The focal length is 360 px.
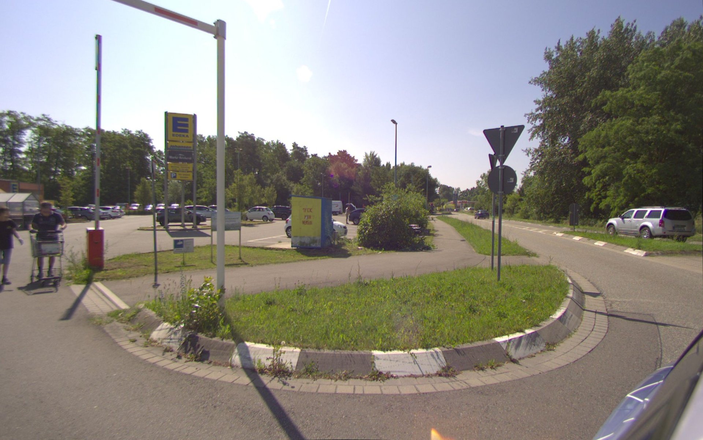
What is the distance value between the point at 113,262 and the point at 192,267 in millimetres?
2483

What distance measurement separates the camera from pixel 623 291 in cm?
729

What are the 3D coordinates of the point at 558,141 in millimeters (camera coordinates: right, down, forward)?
(23178, -7818, 39689)

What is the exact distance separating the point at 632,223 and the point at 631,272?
13.9 meters

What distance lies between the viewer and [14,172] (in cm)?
7759

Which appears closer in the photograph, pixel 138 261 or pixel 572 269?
pixel 572 269

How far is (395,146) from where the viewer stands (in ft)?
89.0

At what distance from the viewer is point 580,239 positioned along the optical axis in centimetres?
1909

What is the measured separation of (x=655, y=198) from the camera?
96.6 feet

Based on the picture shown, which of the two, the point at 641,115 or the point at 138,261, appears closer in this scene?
the point at 138,261

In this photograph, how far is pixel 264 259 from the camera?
1232cm

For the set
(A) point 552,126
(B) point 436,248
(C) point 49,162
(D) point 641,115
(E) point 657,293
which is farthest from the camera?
(C) point 49,162

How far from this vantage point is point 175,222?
31.6 metres

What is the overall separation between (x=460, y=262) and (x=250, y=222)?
1072 inches

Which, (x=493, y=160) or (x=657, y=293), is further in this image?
(x=493, y=160)

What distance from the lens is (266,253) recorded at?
45.1 feet

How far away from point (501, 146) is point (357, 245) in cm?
1060

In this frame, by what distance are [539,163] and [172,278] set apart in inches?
1616

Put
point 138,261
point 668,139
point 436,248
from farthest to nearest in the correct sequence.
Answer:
point 668,139 → point 436,248 → point 138,261

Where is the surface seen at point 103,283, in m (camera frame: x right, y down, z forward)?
(-5.44, 1.47, 8.11)

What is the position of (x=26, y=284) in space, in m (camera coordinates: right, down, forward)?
(-6.97, 1.44, 7.91)

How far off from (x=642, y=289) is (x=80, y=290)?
11.4m

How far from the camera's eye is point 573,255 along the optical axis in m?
13.3
